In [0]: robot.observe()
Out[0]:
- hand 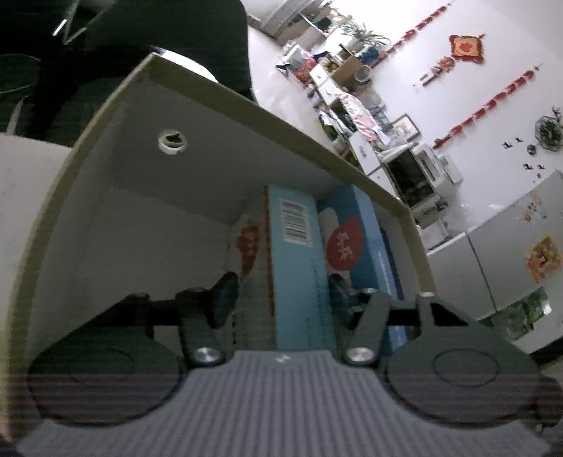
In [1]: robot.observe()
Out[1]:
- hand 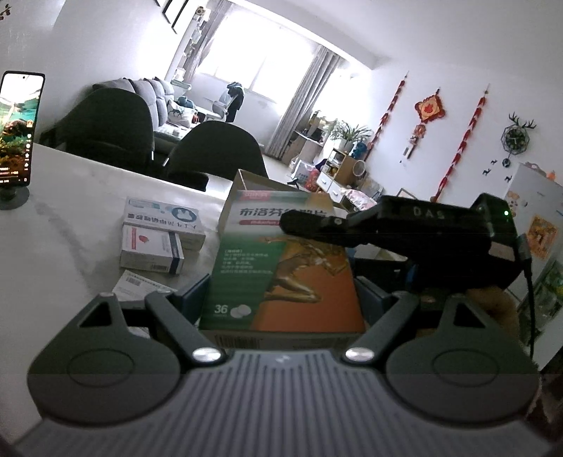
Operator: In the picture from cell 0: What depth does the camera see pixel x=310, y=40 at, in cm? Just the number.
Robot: 331
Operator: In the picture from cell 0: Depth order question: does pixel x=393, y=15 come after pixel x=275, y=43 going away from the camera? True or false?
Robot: false
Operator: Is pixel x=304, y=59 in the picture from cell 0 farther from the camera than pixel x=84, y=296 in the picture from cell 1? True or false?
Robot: true
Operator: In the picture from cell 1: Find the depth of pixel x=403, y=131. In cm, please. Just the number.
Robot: 284
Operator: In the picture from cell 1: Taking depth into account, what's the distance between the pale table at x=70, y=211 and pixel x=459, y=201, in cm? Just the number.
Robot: 262
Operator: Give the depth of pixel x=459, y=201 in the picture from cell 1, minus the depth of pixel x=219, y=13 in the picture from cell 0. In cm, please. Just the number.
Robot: 148
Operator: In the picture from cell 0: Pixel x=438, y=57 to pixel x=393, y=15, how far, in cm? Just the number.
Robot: 106
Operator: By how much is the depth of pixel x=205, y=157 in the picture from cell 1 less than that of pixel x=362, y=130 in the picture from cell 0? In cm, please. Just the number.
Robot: 113
